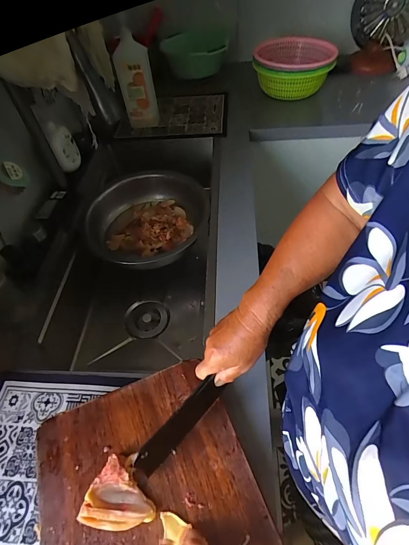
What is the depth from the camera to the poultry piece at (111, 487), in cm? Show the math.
Edges: (78, 511), (156, 511)
True size across the view: about 10.1 cm
Size in the image = 156 - 78 = 78 px
Focal length: about 300 px
Depth = focal length * true size / size in the image = 300 * 10.1 / 78 = 38.8 cm
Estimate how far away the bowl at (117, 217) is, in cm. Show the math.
Edges: (84, 219), (209, 219)
True size across the view: about 34.8 cm
Size in the image = 209 - 84 = 125 px
Depth = focal length * true size / size in the image = 300 * 34.8 / 125 = 83.5 cm
